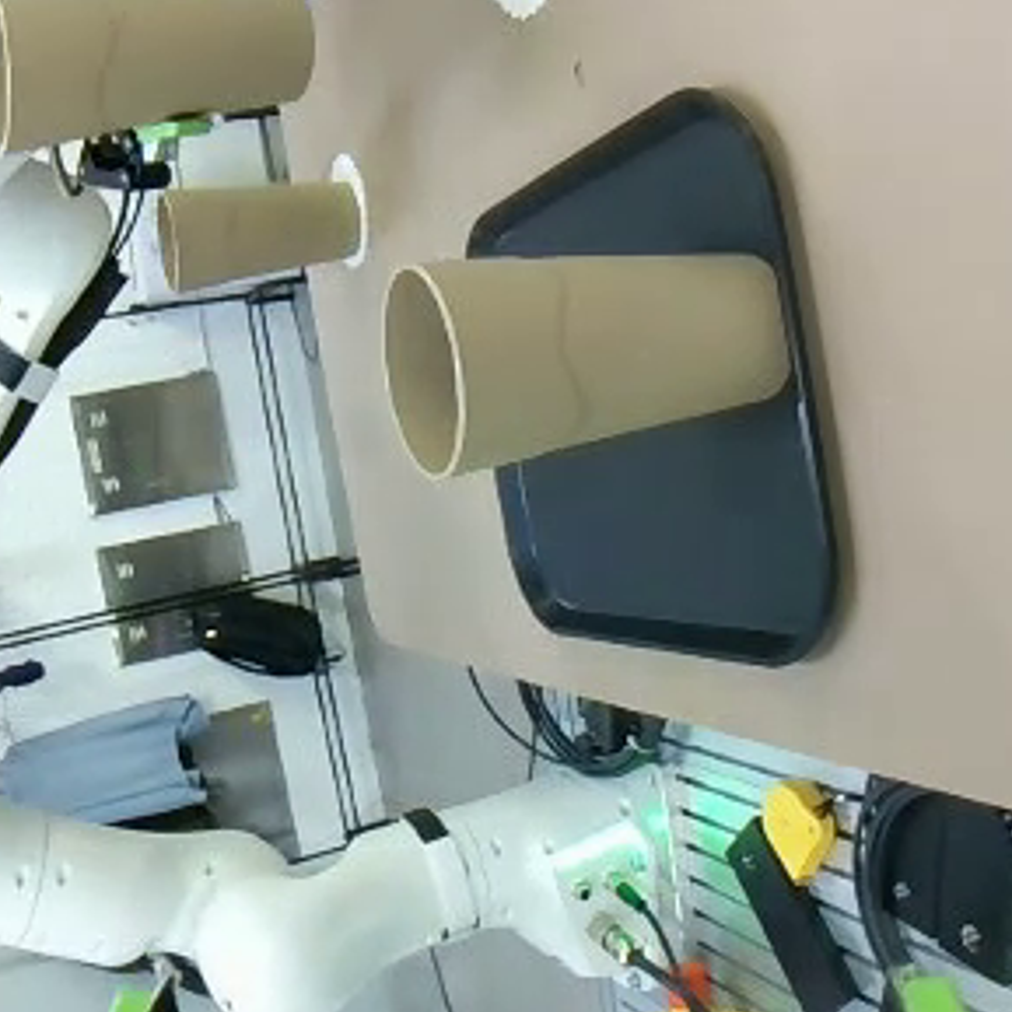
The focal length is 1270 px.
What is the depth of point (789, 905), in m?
0.88
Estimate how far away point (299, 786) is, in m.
4.53
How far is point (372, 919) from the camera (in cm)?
100.5
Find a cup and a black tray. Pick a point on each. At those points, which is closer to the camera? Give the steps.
Cup: pixel (520, 362), depth ≈ 45.8 cm
Black tray: pixel (684, 537), depth ≈ 64.4 cm
Comparison: 45.8 < 64.4
Closer to the camera: cup
